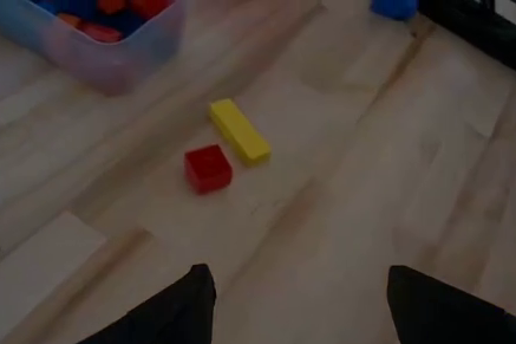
### Need to know: does aligning with the red cube located at (206, 163) require a leftward move of the jaws? (Y/N)
Y

### Along the gripper's axis, how far is the red cube located at (206, 163) ahead of the jaws (centimetres)? No need to be exact.
about 22cm

